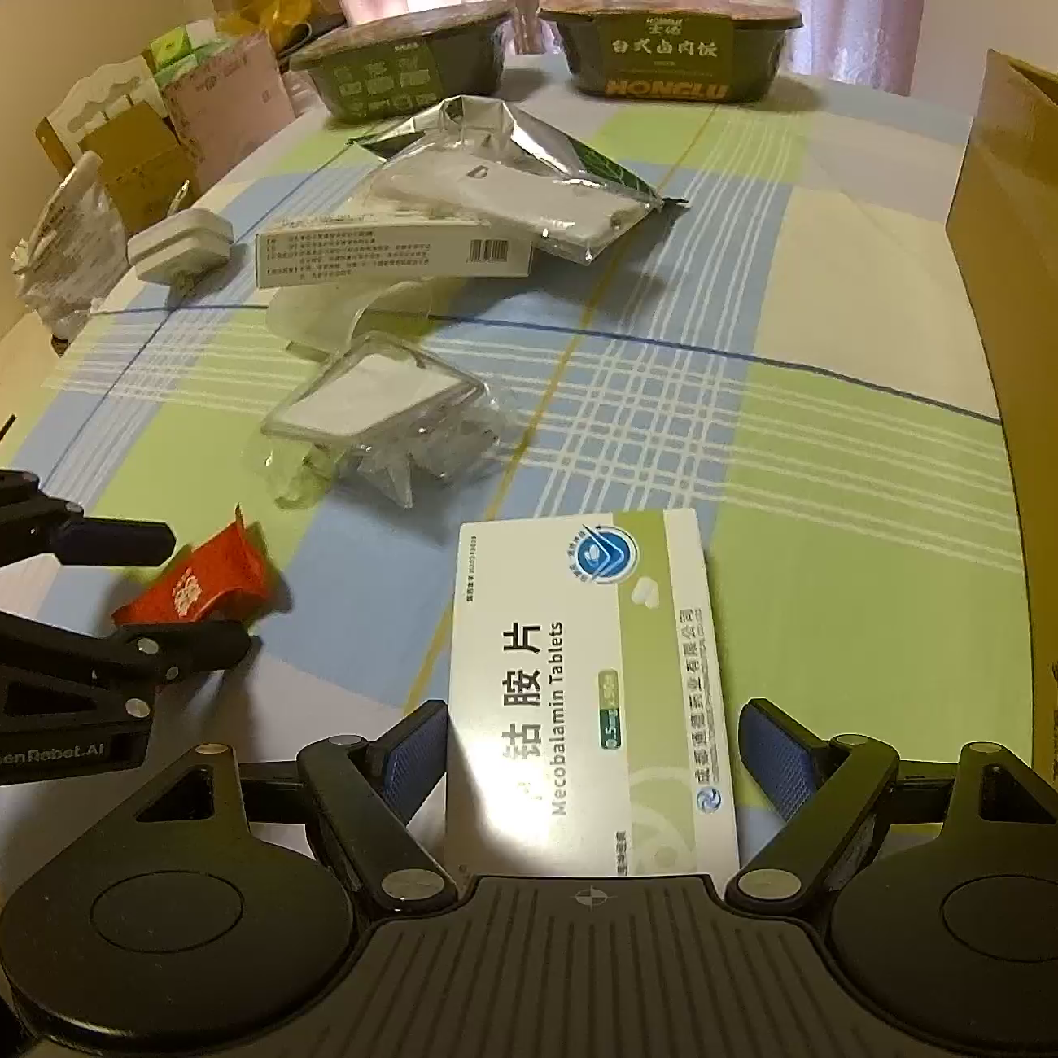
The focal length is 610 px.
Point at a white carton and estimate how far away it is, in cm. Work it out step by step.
Position in the image: (589, 758)
Opposite edges: (449, 701), (722, 701)
Size in pixels = 722 − 449 = 273 px
Physical size ≈ 6.1 cm
Depth = focal length × physical size ÷ size in pixels = 610 × 6.1 ÷ 273 = 13.6 cm
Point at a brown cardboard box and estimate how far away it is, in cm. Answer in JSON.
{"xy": [146, 167], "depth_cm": 72.0}
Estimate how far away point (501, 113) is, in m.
0.248
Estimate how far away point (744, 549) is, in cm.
19.6
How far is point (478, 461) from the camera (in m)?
0.222
